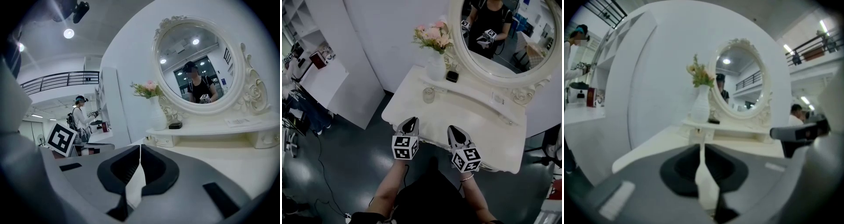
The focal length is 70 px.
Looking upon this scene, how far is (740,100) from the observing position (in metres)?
0.493

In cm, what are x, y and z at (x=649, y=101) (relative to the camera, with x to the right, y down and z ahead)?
(-45.7, -8.7, 48.5)

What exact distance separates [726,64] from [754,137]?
24.34 inches

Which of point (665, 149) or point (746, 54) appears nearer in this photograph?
point (665, 149)

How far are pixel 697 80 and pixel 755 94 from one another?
1.585 ft

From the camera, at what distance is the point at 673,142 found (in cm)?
29.1

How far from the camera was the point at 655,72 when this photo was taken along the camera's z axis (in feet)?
1.517

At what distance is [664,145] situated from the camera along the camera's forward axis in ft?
0.836

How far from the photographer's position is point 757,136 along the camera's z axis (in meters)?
0.448

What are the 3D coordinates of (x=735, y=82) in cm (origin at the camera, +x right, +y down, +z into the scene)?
(24.3, -22.1, 48.4)

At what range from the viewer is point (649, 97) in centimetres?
48.2

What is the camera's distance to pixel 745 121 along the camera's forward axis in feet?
1.558

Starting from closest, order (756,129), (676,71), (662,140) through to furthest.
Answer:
(662,140)
(756,129)
(676,71)

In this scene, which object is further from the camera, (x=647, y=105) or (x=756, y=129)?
(x=647, y=105)

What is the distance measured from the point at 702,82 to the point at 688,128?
0.248 m

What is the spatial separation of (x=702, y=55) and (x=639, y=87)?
0.619 metres

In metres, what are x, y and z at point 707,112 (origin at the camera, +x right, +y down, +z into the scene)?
(0.018, 0.000, 0.368)

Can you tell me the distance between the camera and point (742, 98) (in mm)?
495

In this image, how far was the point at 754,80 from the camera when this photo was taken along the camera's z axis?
48.8 cm

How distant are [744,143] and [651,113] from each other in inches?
28.55

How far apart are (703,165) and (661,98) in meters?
0.523

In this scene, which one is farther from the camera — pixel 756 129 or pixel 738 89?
pixel 738 89

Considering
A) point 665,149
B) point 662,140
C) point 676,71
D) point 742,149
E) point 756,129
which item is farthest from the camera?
point 676,71
